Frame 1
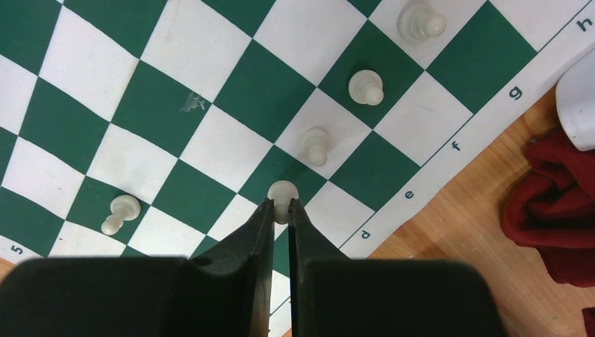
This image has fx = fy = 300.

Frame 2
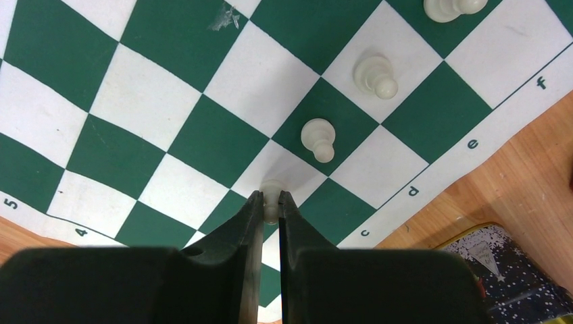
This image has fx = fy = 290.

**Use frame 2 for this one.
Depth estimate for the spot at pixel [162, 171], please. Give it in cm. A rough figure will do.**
About 15 cm

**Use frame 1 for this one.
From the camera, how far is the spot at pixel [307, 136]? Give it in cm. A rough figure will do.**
About 15 cm

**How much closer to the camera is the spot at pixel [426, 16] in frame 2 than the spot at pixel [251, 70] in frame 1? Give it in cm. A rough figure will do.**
3 cm

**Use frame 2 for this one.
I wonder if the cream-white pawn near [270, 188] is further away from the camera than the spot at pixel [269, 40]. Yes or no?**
Yes

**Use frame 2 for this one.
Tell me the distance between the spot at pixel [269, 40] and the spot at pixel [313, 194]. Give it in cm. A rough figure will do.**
About 8 cm

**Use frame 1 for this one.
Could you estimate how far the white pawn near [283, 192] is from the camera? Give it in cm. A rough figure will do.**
About 15 cm

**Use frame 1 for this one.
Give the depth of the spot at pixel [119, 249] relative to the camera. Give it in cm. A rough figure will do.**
About 19 cm

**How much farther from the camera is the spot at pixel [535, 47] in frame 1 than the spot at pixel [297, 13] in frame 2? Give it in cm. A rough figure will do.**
3 cm

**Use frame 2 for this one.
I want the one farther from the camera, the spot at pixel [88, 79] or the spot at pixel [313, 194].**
The spot at pixel [313, 194]

